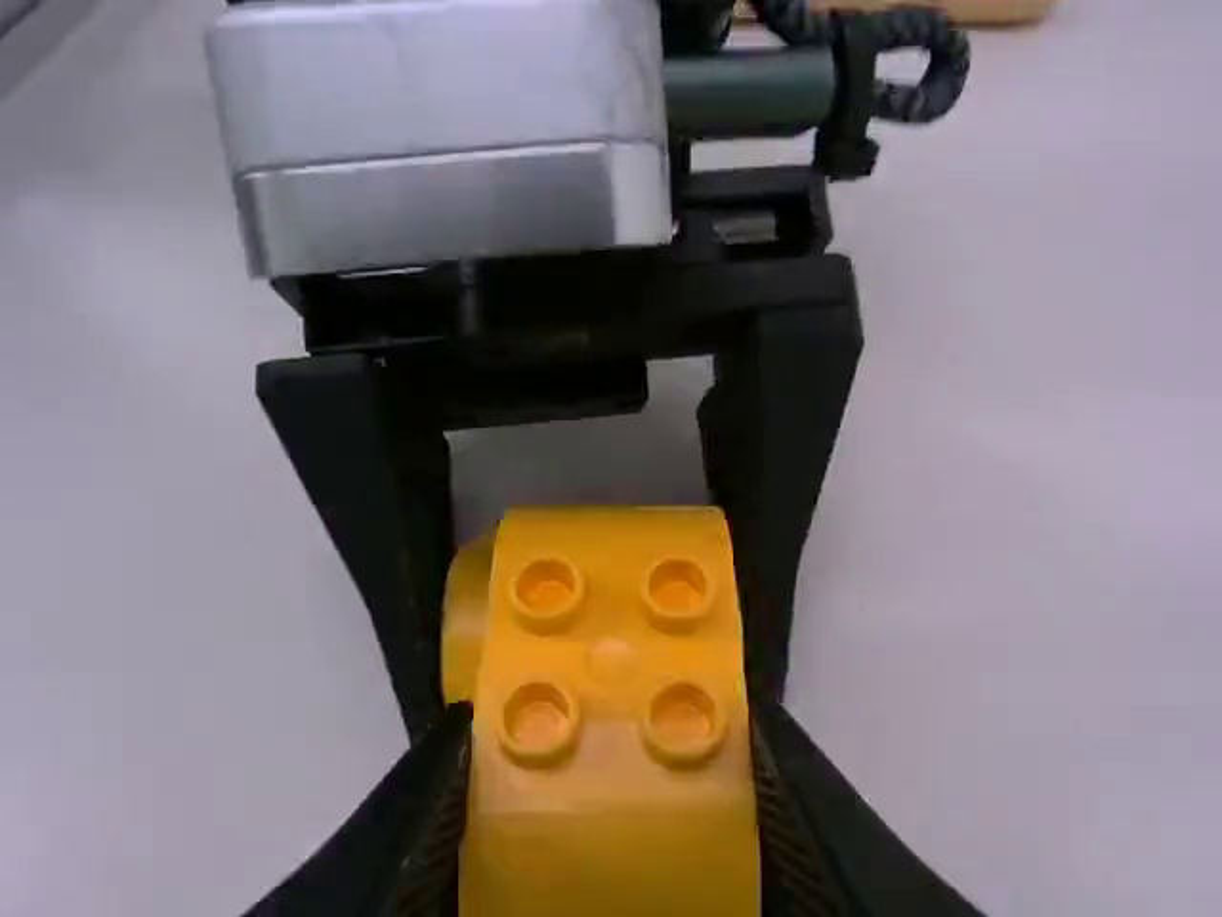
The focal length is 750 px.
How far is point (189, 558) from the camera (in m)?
0.183
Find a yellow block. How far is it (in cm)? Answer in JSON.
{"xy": [613, 793], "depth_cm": 8.1}
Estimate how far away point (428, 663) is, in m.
0.135
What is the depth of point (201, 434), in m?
0.208
